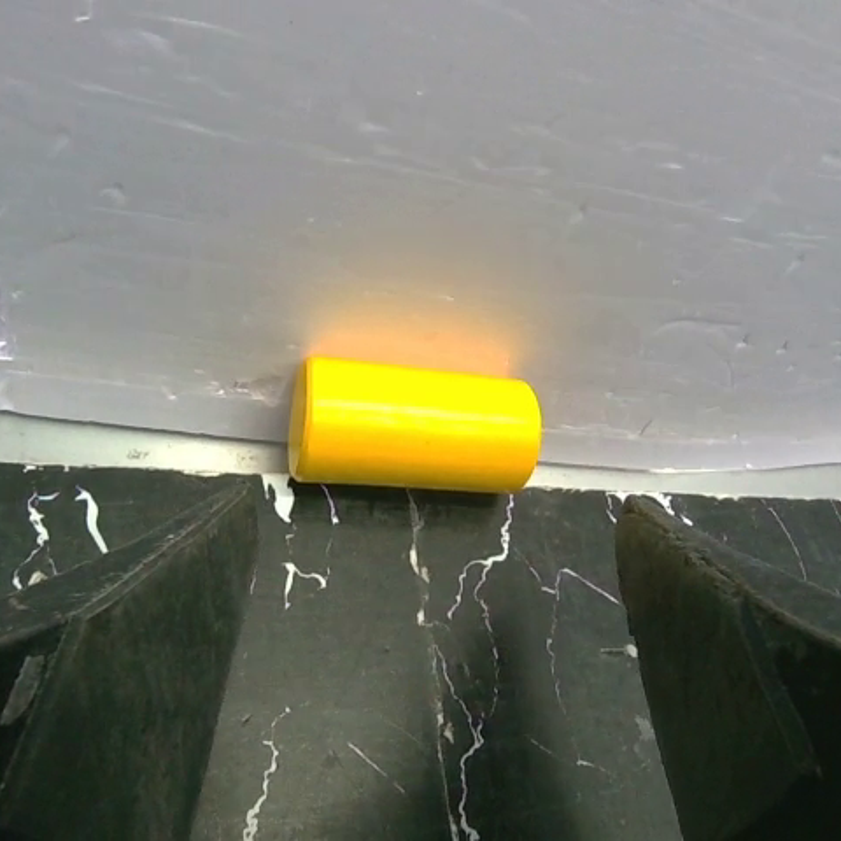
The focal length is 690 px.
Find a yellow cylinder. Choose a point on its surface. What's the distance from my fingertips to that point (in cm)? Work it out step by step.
Where the fingertips would meet: pixel (432, 512), depth ≈ 14.9 cm
Yellow cylinder: pixel (370, 424), depth ≈ 15.7 cm
Forward = object depth - fingertip depth = 15.7 - 14.9 = 0.8 cm
Right of the fingertips ≈ -1.4 cm
Down from the fingertips ≈ -1.9 cm
Distance = sqrt(forward^2 + right^2 + down^2) = sqrt(0.8^2 + (-1.4)^2 + (-1.9)^2) = 2.5 cm
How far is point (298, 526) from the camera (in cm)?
16.2
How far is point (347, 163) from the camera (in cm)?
13.3
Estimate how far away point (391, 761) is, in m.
0.14
